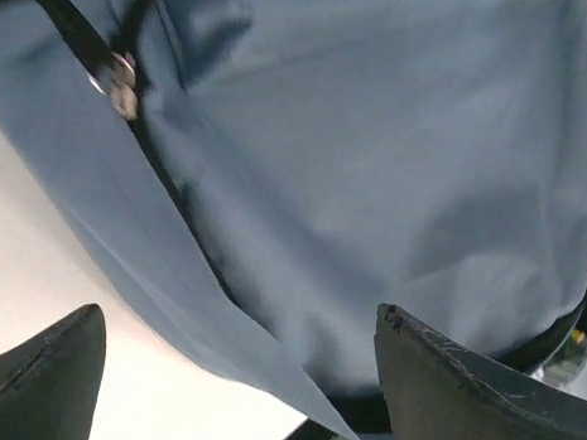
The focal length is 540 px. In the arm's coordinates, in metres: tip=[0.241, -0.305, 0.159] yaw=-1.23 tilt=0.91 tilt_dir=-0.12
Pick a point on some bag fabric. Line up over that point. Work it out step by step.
Bag fabric: pixel (370, 98)
Where the gripper would land: (156, 285)
Gap right in the image ≈ 0.101 m
Gap up in the image ≈ 0.078 m
Image right, in the arm's axes = (cos(yaw), sin(yaw)) = (cos(-1.23), sin(-1.23)) = (0.334, -0.942)
Image up, in the arm's axes = (-sin(yaw), cos(yaw)) = (0.942, 0.334)
Move = gap right * image right + gap up * image up = 0.101 * (0.334, -0.942) + 0.078 * (0.942, 0.334) = (0.107, -0.069) m
Target = tip + move = (0.241, -0.305) + (0.107, -0.069) = (0.348, -0.374) m
Distance to move = sqrt(0.107^2 + (-0.069)^2) = 0.127 m
Lined up already (within 0.02 m)? 0.127 >= 0.02, so no
